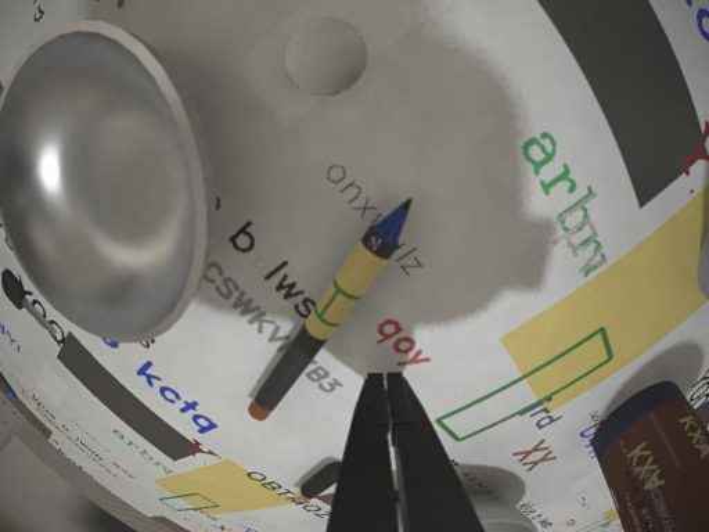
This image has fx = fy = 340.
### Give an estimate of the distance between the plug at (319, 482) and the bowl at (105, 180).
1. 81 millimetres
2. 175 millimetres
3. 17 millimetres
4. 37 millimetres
2

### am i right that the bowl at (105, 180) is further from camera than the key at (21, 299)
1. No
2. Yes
1

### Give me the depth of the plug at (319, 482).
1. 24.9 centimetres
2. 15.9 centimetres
2

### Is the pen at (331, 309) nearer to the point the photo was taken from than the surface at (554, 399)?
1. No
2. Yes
2

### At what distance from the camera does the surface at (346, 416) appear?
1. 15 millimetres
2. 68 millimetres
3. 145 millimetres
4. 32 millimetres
3

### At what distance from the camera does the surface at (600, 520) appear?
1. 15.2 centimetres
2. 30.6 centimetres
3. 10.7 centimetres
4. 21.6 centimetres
4

